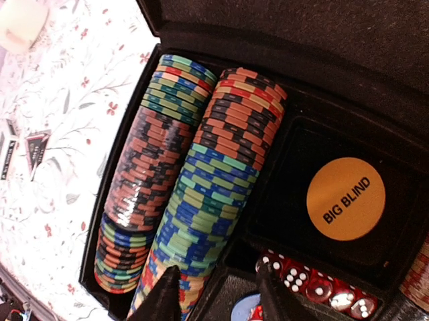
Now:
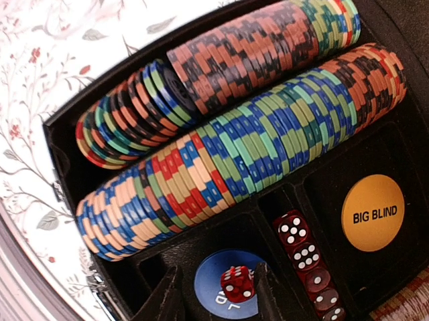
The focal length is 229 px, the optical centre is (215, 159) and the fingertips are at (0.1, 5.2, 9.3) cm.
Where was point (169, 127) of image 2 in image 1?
[139, 250]
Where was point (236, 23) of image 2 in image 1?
[121, 158]
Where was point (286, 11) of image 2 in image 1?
[141, 120]
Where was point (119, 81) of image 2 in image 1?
[96, 238]
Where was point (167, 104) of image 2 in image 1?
[124, 240]
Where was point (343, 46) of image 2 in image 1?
[207, 94]
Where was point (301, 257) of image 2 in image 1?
[290, 283]
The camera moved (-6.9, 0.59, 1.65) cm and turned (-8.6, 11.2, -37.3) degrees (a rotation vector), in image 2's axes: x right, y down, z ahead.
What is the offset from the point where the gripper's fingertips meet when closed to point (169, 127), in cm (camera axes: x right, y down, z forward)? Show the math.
In image 1: (139, 250)
Lens distortion: too large to triangulate
Depth by eye ≈ 10.4 cm
Right of the camera = (x - centre x) · depth / focal length = (169 - 215) · 10.4 / 229 = -2.1 cm
Down from the camera = (y - centre y) · depth / focal length = (127 - 159) · 10.4 / 229 = -1.5 cm
From the fingertips = (right, down, depth) - fingertips = (-2.1, -1.5, 10.4) - (0.1, 5.2, 9.3) = (-2.2, -6.7, 1.1) cm
Between the fingers? no
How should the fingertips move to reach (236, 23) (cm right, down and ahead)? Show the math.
In image 1: (121, 158)
Lens distortion: noticeable, but triangulation still works here
Corrected for the turn = (121, 158) rotated by (8.6, -11.2, 37.3) degrees = (98, 43)
Shift in x = 98 - 236 = -138 px
Pixels from centre = 98 - 215 = -117 px
Depth = (focal length · move right - pixels from centre · move ahead) / shift = (229 · (-6.9) - (-117) · 1.65) / (-138) = (-1580.1 - (-193.05)) / (-138) = -1387.05 / (-138) = 10.1 cm
Right of the camera ≈ 1.1 cm
Down from the camera ≈ -6.9 cm
From the fingertips = (right, down, depth) - fingertips = (1.1, -6.9, 10.1) - (0.1, 5.2, 9.3) = (1.0, -12.1, 0.8) cm
Between the fingers? no
